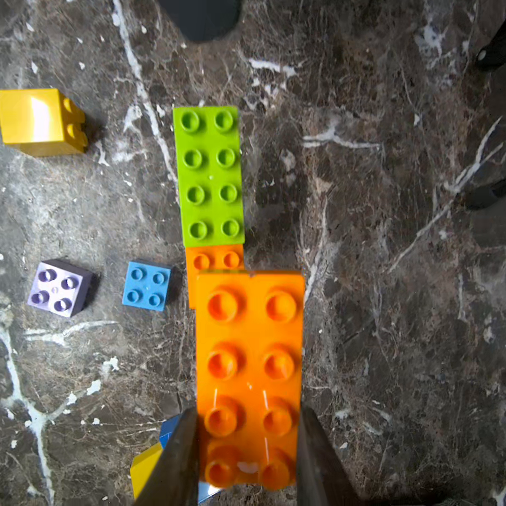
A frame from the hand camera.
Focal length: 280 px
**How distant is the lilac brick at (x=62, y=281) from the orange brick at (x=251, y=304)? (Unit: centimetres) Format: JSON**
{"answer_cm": 18.5}

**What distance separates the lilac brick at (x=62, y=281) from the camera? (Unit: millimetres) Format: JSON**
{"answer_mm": 208}

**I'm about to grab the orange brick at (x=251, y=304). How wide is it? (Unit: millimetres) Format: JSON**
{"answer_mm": 31}

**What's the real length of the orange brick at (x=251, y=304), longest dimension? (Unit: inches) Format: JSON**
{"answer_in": 2.4}

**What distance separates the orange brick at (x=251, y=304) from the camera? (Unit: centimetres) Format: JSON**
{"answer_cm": 8.2}

